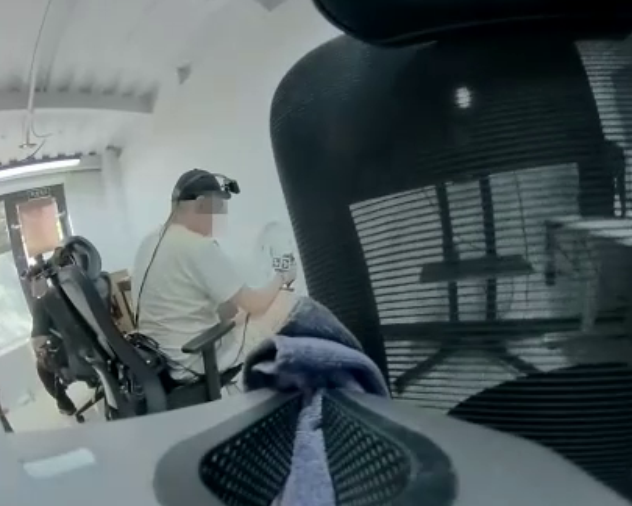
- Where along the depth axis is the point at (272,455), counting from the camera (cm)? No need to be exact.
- about 7 cm
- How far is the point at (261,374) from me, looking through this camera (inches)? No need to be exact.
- about 4 in
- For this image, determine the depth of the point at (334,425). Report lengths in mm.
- about 83 mm
